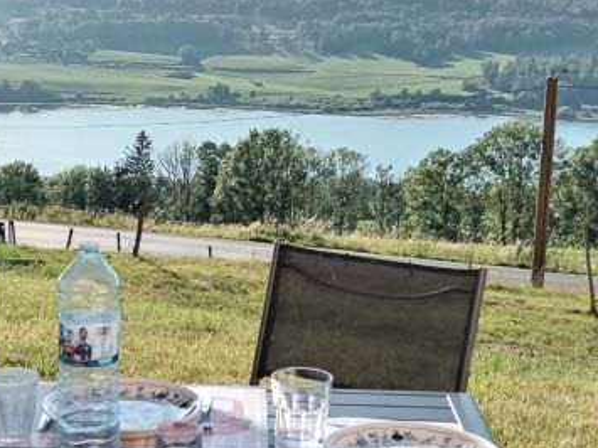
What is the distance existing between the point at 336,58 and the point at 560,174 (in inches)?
374

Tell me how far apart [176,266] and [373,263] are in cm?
961

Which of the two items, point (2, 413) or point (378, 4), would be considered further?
point (378, 4)

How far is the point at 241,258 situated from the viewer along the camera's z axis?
15744 millimetres

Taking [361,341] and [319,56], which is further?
[319,56]

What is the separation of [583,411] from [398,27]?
109ft

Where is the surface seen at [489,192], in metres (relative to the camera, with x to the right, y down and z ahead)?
(6.91, -1.13, 37.08)

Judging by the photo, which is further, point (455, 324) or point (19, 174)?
point (19, 174)

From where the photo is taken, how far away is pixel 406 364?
2.23m

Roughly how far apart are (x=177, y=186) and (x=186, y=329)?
30.1m

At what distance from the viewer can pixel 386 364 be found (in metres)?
2.24

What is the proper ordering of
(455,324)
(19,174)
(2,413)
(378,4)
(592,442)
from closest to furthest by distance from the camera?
1. (2,413)
2. (455,324)
3. (592,442)
4. (19,174)
5. (378,4)

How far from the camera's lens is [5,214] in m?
25.3

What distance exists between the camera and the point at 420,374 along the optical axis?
2.21 meters

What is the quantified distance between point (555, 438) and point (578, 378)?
181cm

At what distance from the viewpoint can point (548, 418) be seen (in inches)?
152

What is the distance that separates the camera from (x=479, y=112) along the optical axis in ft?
101

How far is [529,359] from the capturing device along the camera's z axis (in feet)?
21.3

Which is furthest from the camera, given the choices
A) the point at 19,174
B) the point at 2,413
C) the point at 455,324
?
the point at 19,174

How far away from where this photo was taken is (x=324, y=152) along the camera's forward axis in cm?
3933

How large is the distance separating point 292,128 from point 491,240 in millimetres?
13909

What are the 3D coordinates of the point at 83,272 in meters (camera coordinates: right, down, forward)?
(-0.37, 0.08, 1.68)

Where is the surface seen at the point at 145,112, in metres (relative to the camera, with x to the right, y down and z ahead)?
(-5.76, -4.22, 36.98)
